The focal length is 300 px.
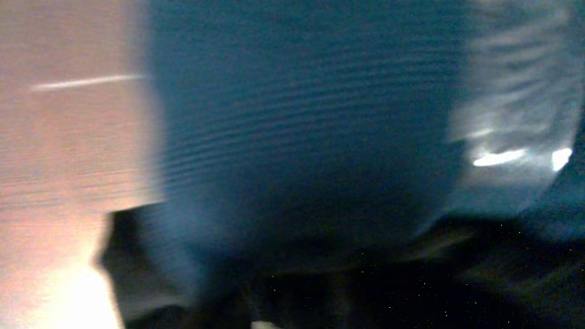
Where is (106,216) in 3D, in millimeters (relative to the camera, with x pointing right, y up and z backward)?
(-145, -39, -229)

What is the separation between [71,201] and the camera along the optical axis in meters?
0.231

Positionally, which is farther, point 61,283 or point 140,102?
point 61,283

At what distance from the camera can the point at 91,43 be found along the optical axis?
0.634ft

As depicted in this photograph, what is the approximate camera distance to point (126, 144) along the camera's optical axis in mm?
209

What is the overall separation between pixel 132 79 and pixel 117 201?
0.304 feet

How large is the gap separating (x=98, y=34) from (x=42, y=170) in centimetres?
11.8

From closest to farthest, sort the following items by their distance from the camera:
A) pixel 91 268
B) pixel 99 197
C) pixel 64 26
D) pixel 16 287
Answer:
pixel 64 26, pixel 99 197, pixel 91 268, pixel 16 287

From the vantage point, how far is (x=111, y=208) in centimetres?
22.6

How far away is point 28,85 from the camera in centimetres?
20.9

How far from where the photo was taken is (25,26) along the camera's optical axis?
0.198 meters

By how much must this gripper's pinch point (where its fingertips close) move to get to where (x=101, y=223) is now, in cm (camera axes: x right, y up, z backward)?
(-15.1, -1.2, -13.7)

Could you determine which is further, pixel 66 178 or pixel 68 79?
pixel 66 178

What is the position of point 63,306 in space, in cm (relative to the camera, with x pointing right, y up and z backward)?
(-20.7, -12.7, -26.5)

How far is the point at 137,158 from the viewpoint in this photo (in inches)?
8.30

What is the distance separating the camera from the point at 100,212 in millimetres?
229

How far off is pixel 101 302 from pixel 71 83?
0.603ft

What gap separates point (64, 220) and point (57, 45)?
0.440ft

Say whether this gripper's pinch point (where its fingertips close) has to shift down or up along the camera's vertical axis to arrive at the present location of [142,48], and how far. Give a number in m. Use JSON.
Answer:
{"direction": "up", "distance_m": 0.108}

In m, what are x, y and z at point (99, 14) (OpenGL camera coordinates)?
(-0.124, 0.097, -0.187)

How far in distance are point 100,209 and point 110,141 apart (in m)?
0.058

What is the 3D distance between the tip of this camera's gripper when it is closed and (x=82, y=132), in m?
0.200

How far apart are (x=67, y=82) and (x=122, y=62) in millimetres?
47

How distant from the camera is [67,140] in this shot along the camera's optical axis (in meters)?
0.216

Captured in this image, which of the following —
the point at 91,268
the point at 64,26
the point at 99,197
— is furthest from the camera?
the point at 91,268
